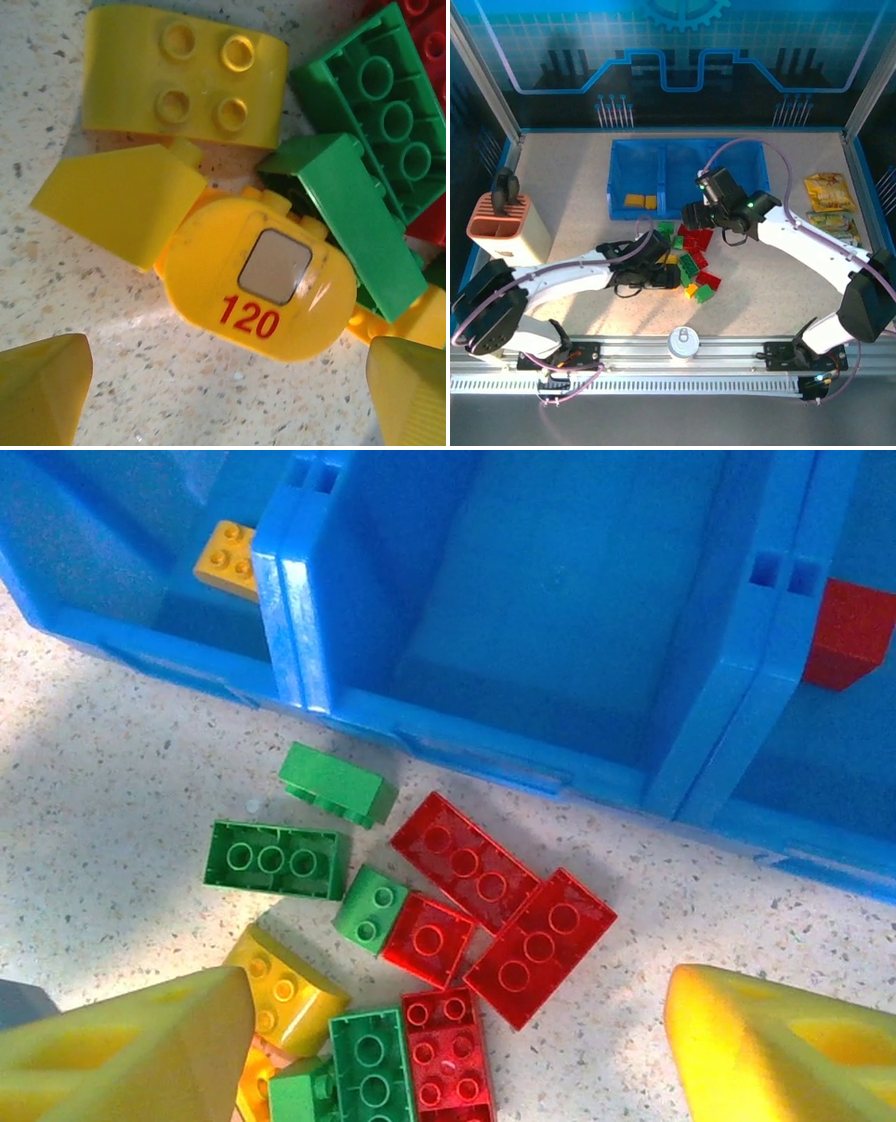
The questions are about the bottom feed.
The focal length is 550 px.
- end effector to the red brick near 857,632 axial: 0.163 m
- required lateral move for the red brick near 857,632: right
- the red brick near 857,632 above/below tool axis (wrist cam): up: 0.032 m
